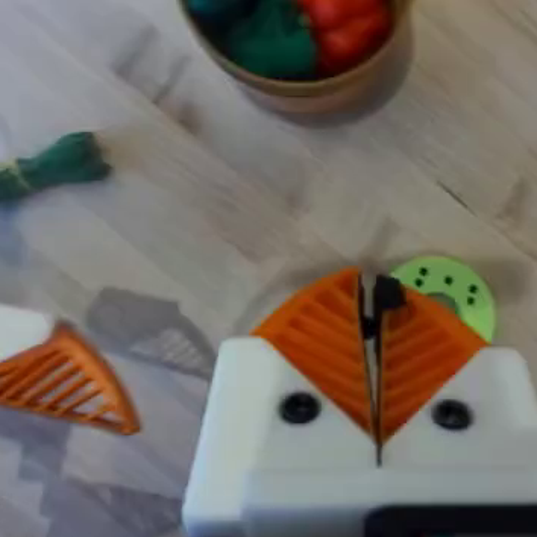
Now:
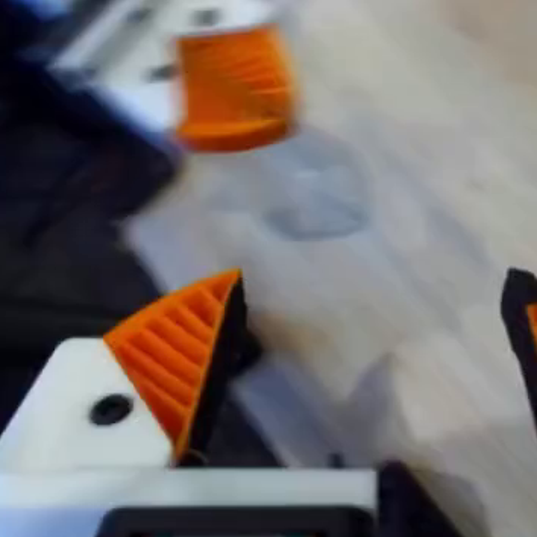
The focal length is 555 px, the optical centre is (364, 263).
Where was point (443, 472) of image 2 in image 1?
out of view
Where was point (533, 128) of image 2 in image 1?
hidden
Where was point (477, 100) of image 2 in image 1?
hidden
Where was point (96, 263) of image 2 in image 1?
out of view
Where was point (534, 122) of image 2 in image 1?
hidden
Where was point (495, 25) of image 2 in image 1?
[290, 247]
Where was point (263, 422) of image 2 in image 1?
out of view
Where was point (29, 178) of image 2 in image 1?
out of view
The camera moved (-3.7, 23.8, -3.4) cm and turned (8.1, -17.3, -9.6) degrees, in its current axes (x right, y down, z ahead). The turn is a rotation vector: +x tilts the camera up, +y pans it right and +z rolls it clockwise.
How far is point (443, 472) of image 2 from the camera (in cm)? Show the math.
Same point in image 1: out of view, so can't triangulate
Depth ≈ 39.1 cm
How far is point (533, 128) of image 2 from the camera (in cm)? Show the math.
Same point in image 1: hidden, so can't triangulate
Depth ≈ 42.1 cm
